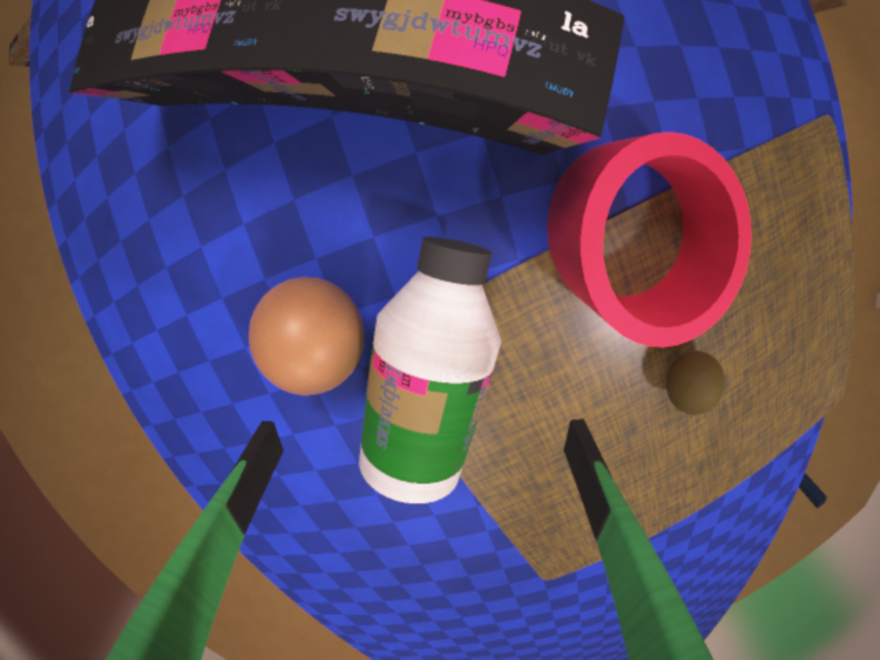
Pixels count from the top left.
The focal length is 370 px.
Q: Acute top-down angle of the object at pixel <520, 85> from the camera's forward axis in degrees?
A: 77
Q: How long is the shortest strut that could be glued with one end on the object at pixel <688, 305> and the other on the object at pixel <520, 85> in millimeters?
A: 15
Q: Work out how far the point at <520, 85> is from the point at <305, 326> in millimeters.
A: 118
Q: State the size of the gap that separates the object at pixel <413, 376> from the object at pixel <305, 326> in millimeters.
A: 5
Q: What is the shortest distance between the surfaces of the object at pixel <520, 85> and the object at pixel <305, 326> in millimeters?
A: 81
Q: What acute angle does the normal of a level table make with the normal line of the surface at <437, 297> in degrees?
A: 36
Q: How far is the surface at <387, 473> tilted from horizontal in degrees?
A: 25
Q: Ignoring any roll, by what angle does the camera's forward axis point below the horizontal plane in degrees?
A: 68
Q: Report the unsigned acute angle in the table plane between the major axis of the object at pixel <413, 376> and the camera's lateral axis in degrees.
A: 79
